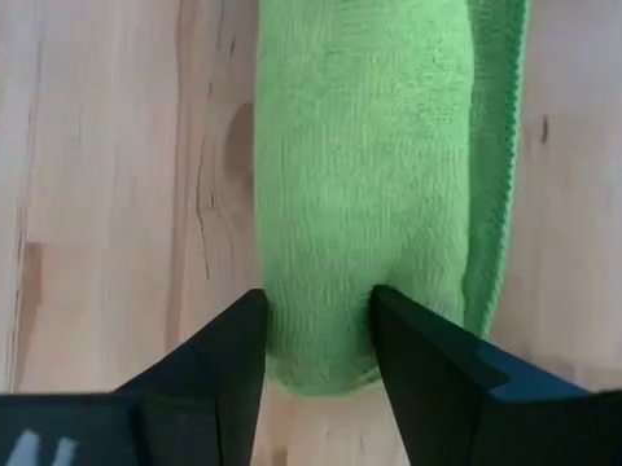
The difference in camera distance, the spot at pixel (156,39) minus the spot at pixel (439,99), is 1.8 inches.
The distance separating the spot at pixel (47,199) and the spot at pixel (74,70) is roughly 2.1 inches.
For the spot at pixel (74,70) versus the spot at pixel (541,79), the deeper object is the spot at pixel (74,70).
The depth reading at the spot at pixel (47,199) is 6.5 inches.
